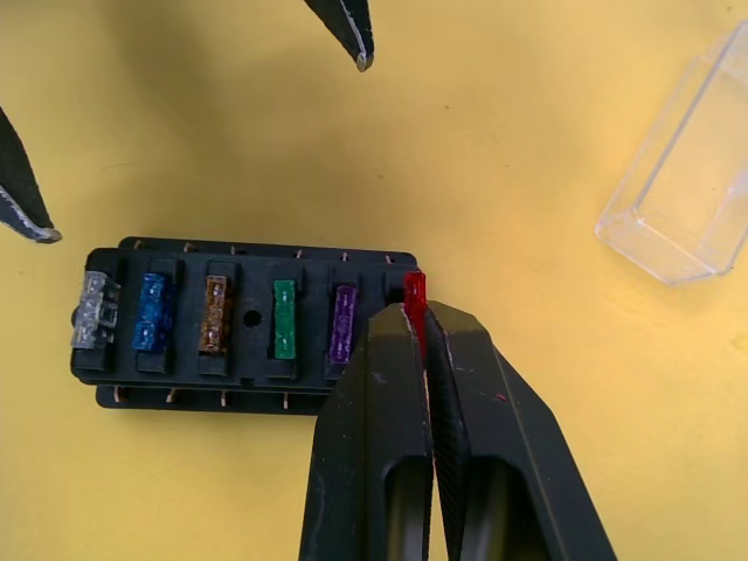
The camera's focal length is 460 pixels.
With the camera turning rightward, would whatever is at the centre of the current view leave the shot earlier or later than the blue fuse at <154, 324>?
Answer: later
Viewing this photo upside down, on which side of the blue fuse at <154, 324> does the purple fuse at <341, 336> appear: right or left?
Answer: left
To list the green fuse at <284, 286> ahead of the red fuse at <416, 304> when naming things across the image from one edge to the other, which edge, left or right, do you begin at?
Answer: left
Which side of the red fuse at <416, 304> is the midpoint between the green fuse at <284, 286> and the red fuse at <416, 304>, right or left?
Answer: left
